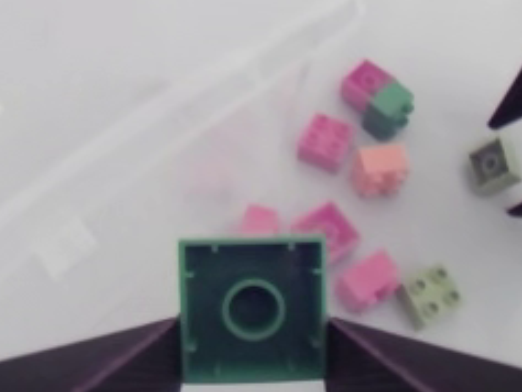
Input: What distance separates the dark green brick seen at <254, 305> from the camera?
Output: 104 millimetres
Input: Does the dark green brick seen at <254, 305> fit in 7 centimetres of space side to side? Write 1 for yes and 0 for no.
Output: 1
